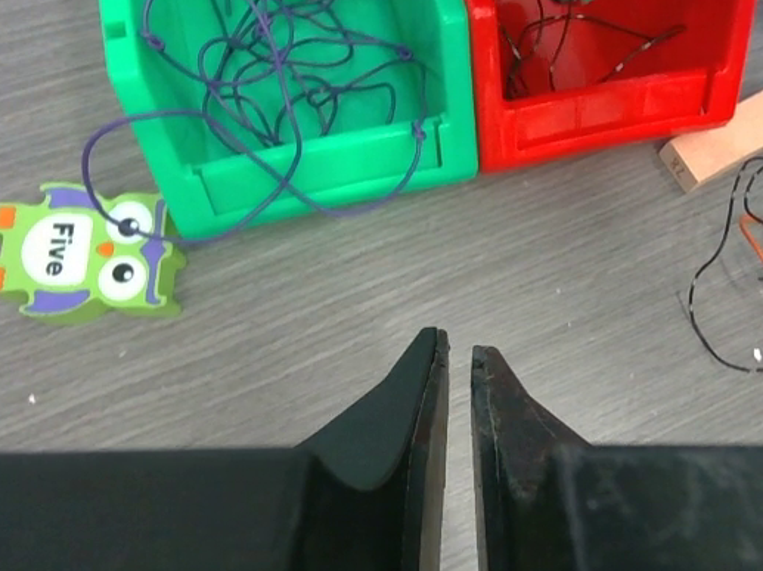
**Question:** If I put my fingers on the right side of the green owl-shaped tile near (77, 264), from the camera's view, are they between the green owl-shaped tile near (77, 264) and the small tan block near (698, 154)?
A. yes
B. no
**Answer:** A.

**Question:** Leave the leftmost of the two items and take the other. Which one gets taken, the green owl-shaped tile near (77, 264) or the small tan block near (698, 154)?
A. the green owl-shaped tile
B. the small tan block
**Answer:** B.

